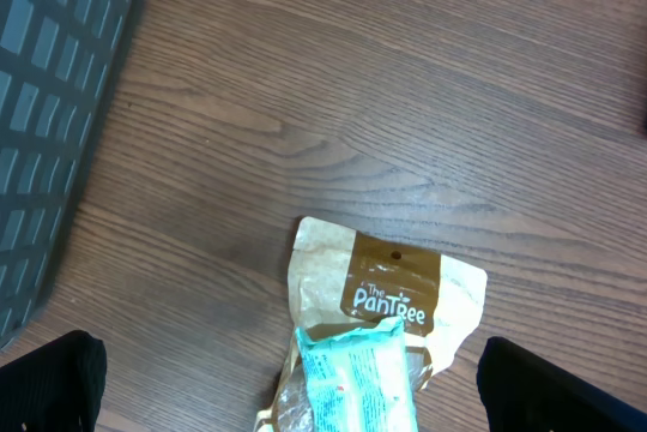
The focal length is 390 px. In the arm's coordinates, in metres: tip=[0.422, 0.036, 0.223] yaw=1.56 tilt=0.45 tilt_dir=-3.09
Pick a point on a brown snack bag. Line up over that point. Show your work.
Brown snack bag: at (363, 280)
Going straight down, the gripper lands at: (292, 261)
Offset right in the image ≈ 0.052 m
Offset up in the image ≈ -0.011 m
Image right, in the arm's axes = (cos(yaw), sin(yaw)) = (cos(1.56), sin(1.56)) = (0.011, 1.000)
Image up, in the arm's axes = (-sin(yaw), cos(yaw)) = (-1.000, 0.011)
Move = offset right · image right + offset up · image up = 0.052 · (0.011, 1.000) + (-0.011) · (-1.000, 0.011) = (0.012, 0.052) m
Target = tip + move = (0.422, 0.036) + (0.012, 0.052) = (0.434, 0.088) m
Length of the move = √(0.012² + 0.052²) = 0.053 m
Lined up before moving (within 0.02 m)? 0.053 ≥ 0.02, so no
